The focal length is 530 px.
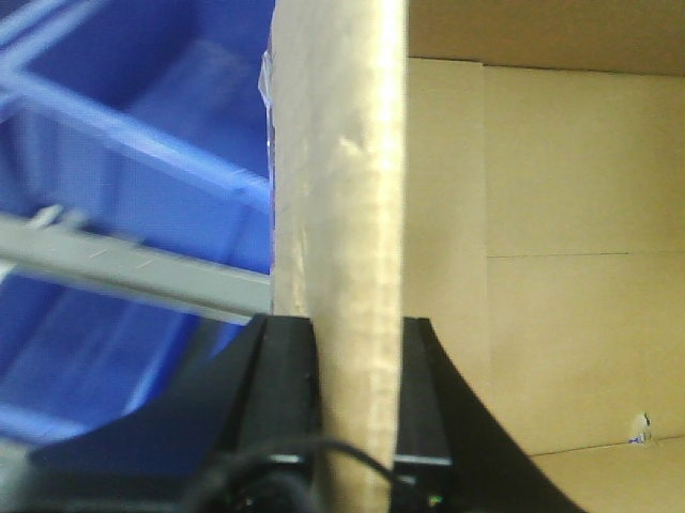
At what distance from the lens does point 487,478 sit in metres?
0.066

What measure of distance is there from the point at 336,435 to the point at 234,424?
15 millimetres

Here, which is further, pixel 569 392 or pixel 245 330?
pixel 569 392

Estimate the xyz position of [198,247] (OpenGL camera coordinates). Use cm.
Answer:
(-15.0, -1.8, -59.8)

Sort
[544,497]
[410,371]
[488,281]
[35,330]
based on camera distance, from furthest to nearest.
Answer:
[35,330] > [488,281] > [410,371] > [544,497]

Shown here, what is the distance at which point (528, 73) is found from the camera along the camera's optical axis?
34.4cm

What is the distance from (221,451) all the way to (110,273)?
58.7 centimetres

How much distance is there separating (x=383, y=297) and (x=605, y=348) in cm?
33.0

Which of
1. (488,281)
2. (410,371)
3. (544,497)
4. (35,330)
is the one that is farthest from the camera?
(35,330)

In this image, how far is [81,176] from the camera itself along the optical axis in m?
0.525

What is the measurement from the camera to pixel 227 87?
805mm

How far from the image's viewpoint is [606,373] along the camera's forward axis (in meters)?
0.351

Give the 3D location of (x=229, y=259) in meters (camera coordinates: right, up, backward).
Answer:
(-0.117, -0.032, -0.609)

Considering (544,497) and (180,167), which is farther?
(180,167)

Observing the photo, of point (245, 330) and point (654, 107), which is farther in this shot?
point (654, 107)

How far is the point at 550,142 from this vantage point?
1.108 feet

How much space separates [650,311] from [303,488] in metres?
0.368

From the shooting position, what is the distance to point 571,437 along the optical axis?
1.127ft

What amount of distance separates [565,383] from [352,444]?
31.3 cm

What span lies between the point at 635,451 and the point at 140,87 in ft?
2.282

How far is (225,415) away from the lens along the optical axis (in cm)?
7.2

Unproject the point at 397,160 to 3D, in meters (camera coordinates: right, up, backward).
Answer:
(0.009, 0.010, -0.076)

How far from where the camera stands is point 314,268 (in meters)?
0.101
